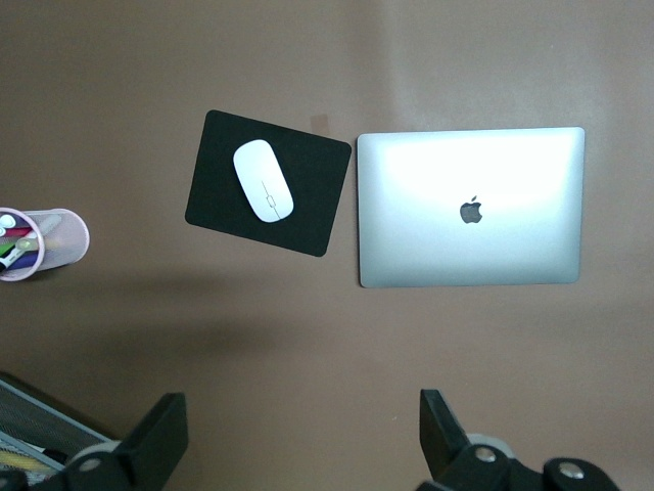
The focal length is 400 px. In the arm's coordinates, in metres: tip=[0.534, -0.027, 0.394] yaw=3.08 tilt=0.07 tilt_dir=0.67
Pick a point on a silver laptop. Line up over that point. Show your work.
Silver laptop: pixel (462, 207)
Where the gripper would land: (337, 256)
Error right in the picture ≈ 0.170 m
Error up in the picture ≈ 0.066 m
Picture right, in the arm's axes = (cos(yaw), sin(yaw)) = (cos(3.08), sin(3.08)) = (-0.998, 0.062)
Picture up, in the arm's axes = (-sin(yaw), cos(yaw)) = (-0.062, -0.998)
Move = error right × picture right + error up × picture up = 0.170 × (-0.998, 0.062) + 0.066 × (-0.062, -0.998) = (-0.174, -0.055) m
Target = tip + move = (0.534, -0.027) + (-0.174, -0.055) = (0.360, -0.082) m
Length of the move = √((-0.174)² + (-0.055)²) = 0.182 m
Lined up before the move (within 0.02 m)? 0.182 ≥ 0.02, so no
